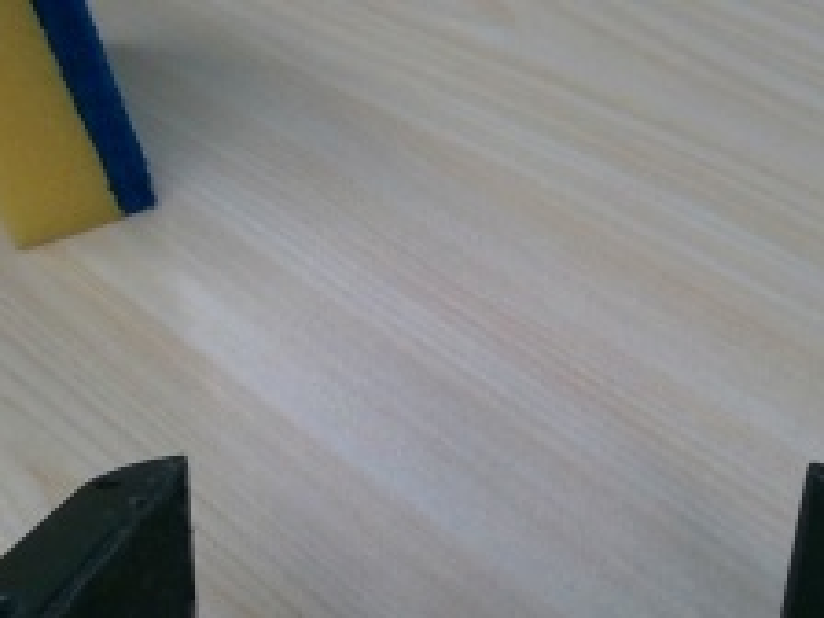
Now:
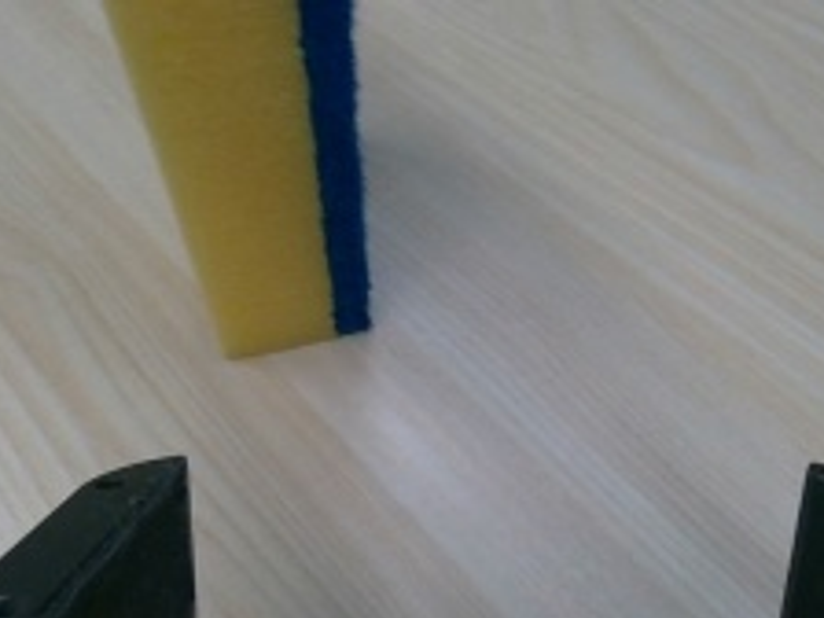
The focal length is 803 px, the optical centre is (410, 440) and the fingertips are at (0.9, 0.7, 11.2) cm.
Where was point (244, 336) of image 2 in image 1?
[31, 227]
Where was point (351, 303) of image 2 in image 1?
[130, 182]
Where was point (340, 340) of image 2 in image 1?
[128, 219]
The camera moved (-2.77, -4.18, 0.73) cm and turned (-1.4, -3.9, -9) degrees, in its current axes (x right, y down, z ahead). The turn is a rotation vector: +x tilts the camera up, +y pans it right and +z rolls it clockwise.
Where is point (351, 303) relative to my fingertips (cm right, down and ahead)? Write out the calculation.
Match in image 1: (130, 182)
Lens distortion: small
Without the rotation = (130, 182) rotated by (1.4, 3.9, 9) degrees = (232, 129)
Disparity in y = 129 - 303 = -174 px
Pixels from centre = 129 - 440 = -311 px
Depth = (focal length * move down - pixels from centre * move ahead) / disparity = (803 * (-4.18) - (-311) * 0.73) / (-174) = (-3356.54 - (-227.03)) / (-174) = -3129.51 / (-174) = 18.0 cm
Right of the camera = (x - centre x) * depth / focal length = (351 - 410) * 18.0 / 803 = -1.3 cm
Down from the camera = (y - centre y) * depth / focal length = (303 - 440) * 18.0 / 803 = -3.1 cm
Offset = (right, down, depth) - fingertips = (-1.3, -3.1, 18.0) - (0.9, 0.7, 11.2) = (-2.2, -3.8, 6.8) cm
Between the fingers? no
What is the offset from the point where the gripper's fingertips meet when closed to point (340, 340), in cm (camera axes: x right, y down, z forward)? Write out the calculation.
Match in image 1: (128, 219)
Lens distortion: small
Without the rotation = (128, 219) rotated by (1.4, 3.9, 9) degrees = (225, 166)
Disparity in y = 166 - 340 = -174 px
Pixels from centre = 166 - 440 = -274 px
Depth = (focal length * move down - pixels from centre * move ahead) / disparity = (803 * (-4.18) - (-274) * 0.73) / (-174) = (-3356.54 - (-200.02)) / (-174) = -3156.52 / (-174) = 18.1 cm
Right of the camera = (x - centre x) * depth / focal length = (340 - 410) * 18.1 / 803 = -1.6 cm
Down from the camera = (y - centre y) * depth / focal length = (340 - 440) * 18.1 / 803 = -2.3 cm
Offset = (right, down, depth) - fingertips = (-1.6, -2.3, 18.1) - (0.9, 0.7, 11.2) = (-2.5, -3.0, 6.9) cm
Between the fingers? no
